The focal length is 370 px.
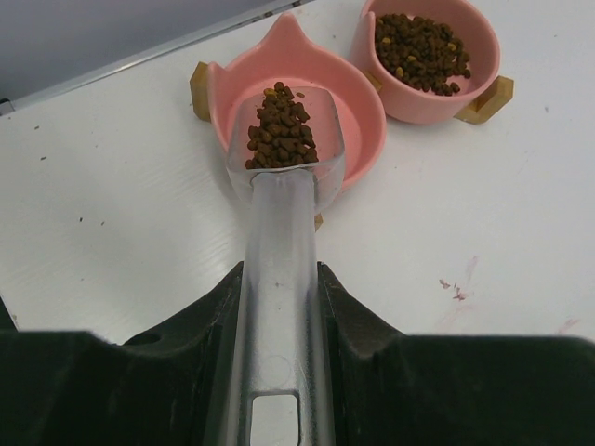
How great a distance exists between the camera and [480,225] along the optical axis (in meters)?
0.32

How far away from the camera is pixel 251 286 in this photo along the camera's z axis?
0.12m

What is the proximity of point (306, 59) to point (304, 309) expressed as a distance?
0.782 ft

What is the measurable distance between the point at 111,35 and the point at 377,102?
0.803 ft

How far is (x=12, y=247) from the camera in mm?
250

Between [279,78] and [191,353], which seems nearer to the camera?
[191,353]

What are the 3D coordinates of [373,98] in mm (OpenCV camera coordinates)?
(57, -100, 280)

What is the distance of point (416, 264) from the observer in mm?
300

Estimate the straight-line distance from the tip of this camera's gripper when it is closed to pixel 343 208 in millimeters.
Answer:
164

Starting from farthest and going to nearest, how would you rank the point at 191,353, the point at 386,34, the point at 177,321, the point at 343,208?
the point at 386,34 → the point at 343,208 → the point at 177,321 → the point at 191,353

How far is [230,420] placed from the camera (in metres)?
0.09

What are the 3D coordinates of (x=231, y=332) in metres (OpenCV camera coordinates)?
(-0.017, 0.026, 0.089)

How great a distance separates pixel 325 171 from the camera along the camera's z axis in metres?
0.17

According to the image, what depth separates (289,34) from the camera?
0.27m

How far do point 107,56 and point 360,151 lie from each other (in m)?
0.25

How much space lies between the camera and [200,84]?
0.849 ft

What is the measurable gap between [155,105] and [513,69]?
371mm

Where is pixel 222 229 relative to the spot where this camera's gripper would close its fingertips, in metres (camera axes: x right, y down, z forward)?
(-0.053, -0.017, 0.131)

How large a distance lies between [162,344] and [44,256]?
0.23 m

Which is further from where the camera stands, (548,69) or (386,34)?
(548,69)

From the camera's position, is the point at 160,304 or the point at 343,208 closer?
the point at 160,304

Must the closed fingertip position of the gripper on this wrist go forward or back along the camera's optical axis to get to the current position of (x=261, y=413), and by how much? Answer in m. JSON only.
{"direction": "back", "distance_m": 0.057}

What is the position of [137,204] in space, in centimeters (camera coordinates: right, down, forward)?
(-12.3, -1.7, 27.4)

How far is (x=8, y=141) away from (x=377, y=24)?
12.65 inches

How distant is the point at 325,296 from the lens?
0.353 ft

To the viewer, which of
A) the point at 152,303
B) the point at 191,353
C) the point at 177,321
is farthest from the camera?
the point at 152,303

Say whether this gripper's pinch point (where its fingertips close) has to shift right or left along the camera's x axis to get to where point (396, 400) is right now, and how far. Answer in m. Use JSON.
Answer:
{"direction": "right", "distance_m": 0.017}
